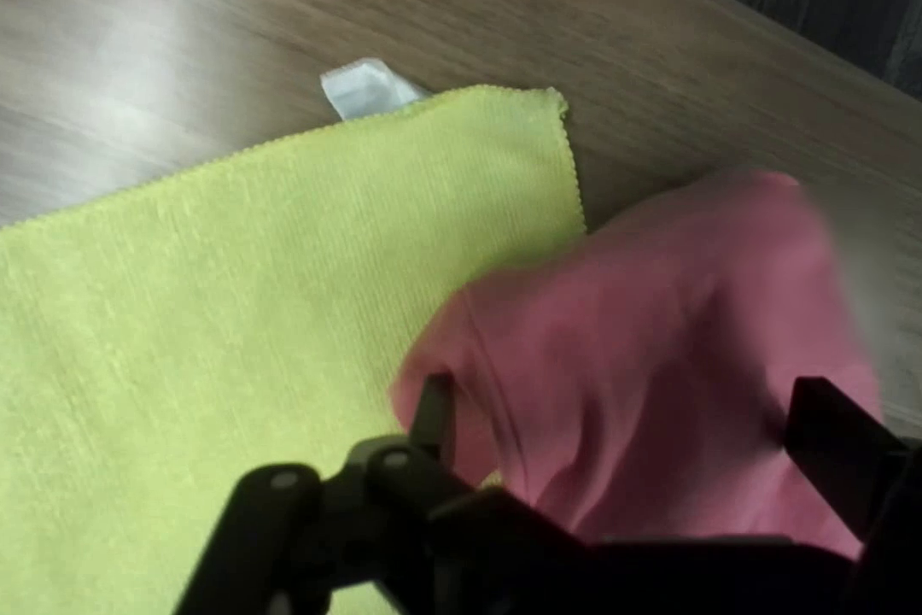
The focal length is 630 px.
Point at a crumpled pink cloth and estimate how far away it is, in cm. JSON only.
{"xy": [665, 342], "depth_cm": 16.3}
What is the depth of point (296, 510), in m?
0.099
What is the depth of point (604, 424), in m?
0.161
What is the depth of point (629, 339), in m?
0.162
